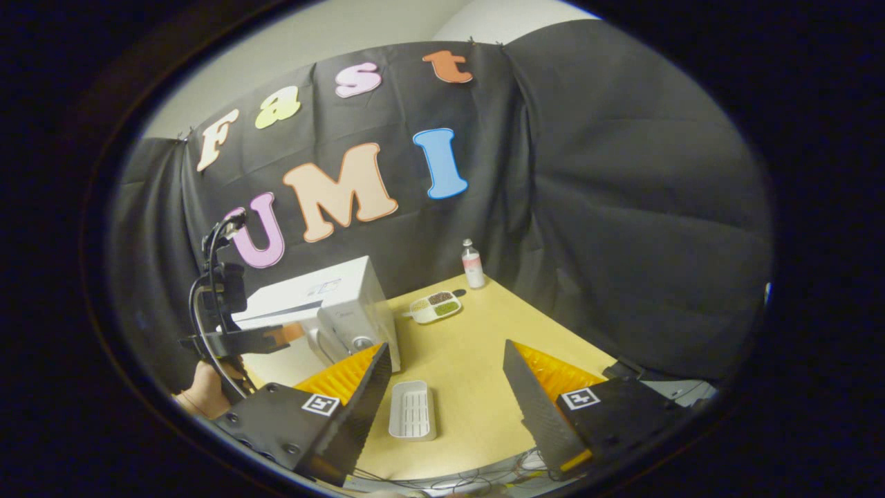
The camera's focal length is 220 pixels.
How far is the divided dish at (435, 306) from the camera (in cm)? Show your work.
Actual size ≈ 16.3 cm
Edges: (411, 316), (458, 298)
Size in the image = sqrt((458 - 411)^2 + (316 - 298)^2) = 50 px
Depth = focal length * actual size / size in the image = 220 * 16.3 / 50 = 71.7 cm
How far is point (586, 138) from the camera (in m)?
0.558
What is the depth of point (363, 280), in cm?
44.9
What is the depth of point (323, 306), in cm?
34.8
